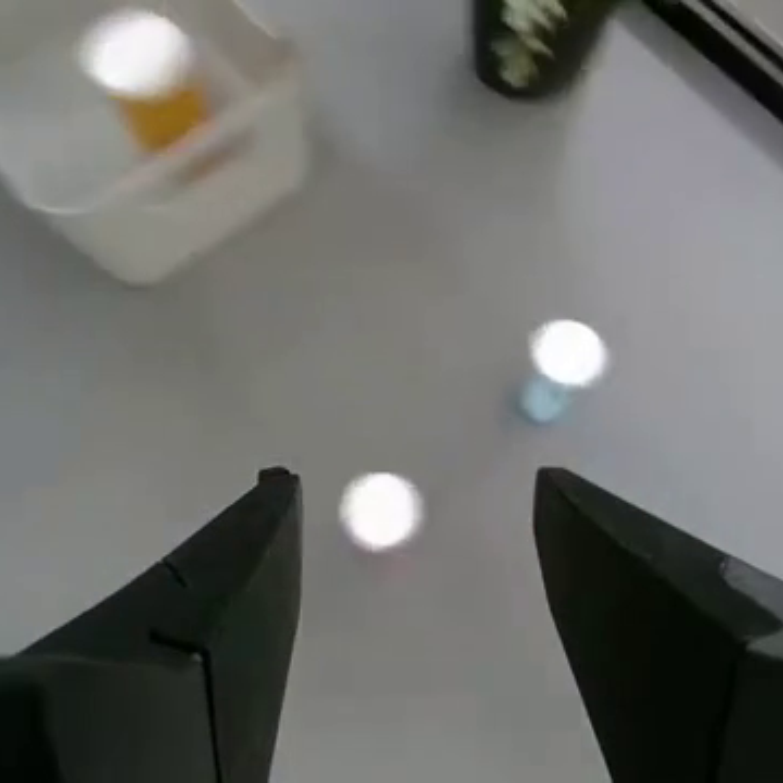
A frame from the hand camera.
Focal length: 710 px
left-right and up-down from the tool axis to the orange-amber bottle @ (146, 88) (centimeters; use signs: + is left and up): [+10.9, +6.9]
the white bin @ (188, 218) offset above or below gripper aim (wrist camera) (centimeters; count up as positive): +1.3
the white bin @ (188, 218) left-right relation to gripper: left
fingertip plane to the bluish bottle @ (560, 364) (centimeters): 14.9
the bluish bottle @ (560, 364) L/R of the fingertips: right
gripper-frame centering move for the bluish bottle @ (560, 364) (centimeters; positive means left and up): [-6.0, -2.8]
